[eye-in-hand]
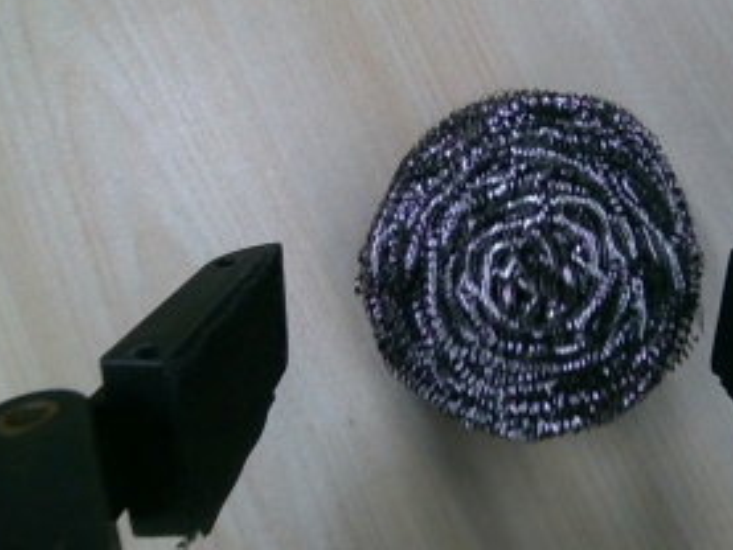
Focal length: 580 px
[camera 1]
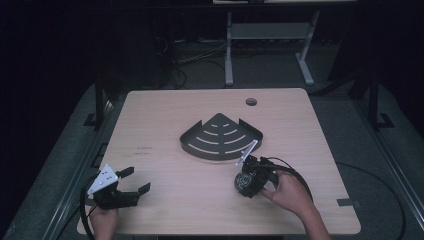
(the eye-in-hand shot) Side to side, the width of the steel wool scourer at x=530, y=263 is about 6 cm.
